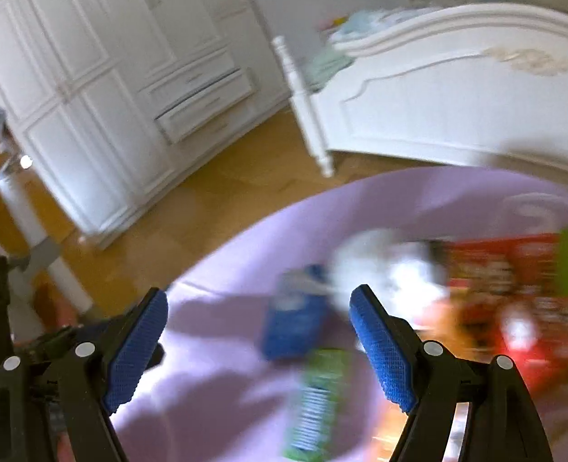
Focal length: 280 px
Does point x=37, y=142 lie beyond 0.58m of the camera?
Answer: Yes
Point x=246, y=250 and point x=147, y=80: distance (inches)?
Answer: 75.4in
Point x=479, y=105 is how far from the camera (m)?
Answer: 0.678m
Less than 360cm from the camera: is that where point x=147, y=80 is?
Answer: Yes
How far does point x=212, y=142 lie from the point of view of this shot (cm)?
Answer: 211.6cm
